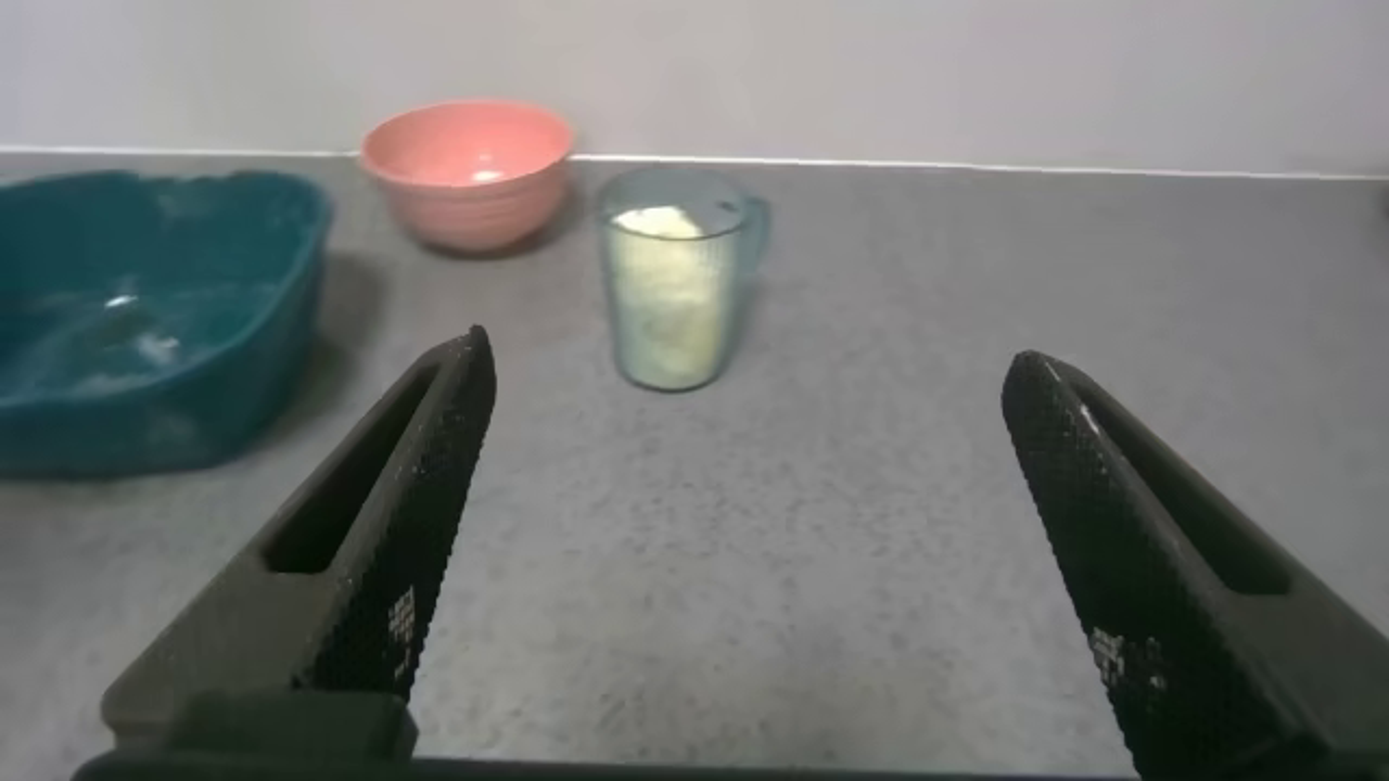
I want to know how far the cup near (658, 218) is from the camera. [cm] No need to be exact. 42 cm.
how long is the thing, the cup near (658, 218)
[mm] 129 mm.
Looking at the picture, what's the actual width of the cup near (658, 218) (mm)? 78 mm.
